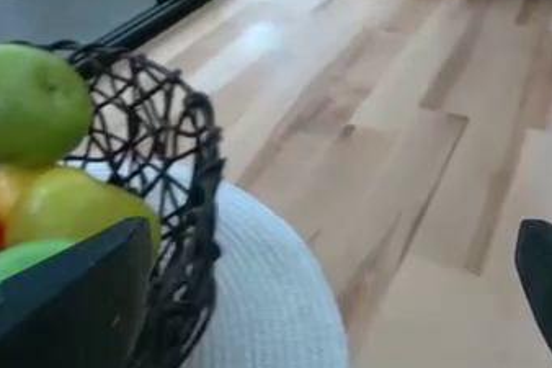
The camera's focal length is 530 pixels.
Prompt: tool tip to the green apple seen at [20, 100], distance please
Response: 27.4 centimetres.

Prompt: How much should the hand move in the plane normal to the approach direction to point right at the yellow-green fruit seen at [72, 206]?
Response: Left: 12.9 centimetres, down: 7.2 centimetres.

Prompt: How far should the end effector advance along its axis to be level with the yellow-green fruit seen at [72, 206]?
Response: 16.3 centimetres.

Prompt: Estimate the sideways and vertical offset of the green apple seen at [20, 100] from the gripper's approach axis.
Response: Left: 17.2 centimetres, down: 2.5 centimetres.

